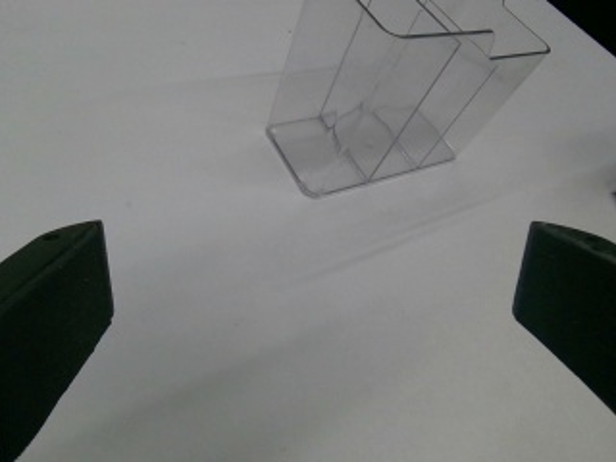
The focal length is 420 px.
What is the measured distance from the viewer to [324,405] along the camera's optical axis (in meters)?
0.173

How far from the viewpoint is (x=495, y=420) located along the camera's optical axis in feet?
0.640

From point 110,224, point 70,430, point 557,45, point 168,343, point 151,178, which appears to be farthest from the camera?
point 557,45

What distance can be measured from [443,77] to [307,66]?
0.209 feet

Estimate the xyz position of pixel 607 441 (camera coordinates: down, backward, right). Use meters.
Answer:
(0.101, -0.208, 0.143)

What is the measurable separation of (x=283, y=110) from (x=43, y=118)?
0.414ft

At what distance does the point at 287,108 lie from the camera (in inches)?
8.94

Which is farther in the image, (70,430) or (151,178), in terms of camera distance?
(151,178)

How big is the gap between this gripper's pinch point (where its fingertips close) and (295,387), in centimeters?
8.5

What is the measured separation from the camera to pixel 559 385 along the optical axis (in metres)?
0.217

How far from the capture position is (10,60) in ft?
0.725

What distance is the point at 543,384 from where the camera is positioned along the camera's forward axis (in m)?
0.215

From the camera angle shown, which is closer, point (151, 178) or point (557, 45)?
point (151, 178)

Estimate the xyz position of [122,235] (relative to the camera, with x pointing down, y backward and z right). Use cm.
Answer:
(0.2, -18.6, -8.5)

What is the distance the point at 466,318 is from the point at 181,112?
0.639 ft

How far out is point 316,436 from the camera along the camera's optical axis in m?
0.166

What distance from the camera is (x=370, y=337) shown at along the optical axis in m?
0.197

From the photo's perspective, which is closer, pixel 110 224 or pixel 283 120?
pixel 110 224

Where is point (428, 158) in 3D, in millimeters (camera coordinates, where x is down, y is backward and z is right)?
(-46, -267, 75)

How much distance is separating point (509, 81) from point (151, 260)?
0.683ft

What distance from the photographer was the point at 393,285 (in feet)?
0.717

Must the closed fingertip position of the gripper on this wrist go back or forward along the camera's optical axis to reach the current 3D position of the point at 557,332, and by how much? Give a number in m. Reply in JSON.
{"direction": "back", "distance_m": 0.031}

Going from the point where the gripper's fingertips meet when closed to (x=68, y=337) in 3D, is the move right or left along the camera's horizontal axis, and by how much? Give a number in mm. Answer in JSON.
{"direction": "left", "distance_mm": 45}

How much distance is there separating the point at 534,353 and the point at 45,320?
0.760 feet

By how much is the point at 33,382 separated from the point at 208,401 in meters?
0.109

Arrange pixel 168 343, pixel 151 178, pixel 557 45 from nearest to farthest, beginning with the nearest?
pixel 168 343 → pixel 151 178 → pixel 557 45

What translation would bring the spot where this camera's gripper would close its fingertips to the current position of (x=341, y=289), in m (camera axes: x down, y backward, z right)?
(0.022, -0.094, 0.012)
